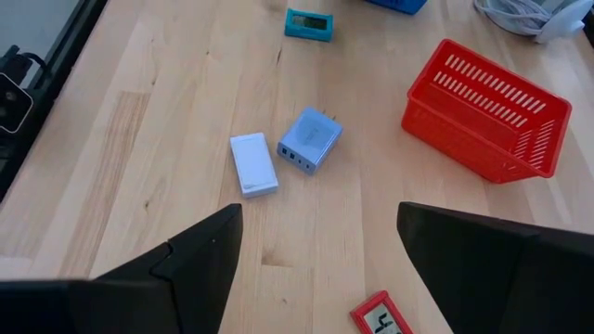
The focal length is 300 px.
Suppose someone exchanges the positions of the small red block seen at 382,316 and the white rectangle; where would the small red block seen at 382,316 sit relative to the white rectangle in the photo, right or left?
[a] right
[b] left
[b]
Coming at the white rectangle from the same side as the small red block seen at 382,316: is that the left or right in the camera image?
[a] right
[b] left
[a]
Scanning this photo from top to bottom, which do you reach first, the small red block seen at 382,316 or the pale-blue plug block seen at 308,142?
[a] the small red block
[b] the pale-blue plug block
[b]
